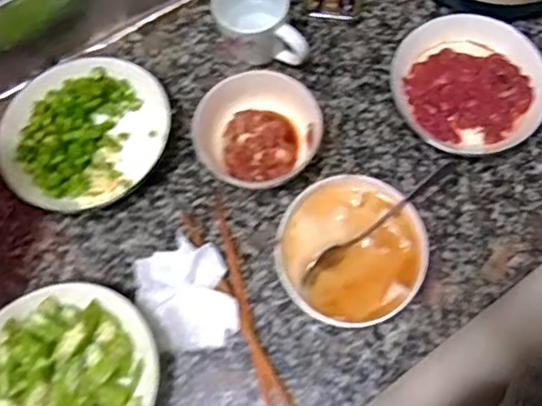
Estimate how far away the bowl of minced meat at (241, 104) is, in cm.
65.0
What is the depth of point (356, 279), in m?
0.57
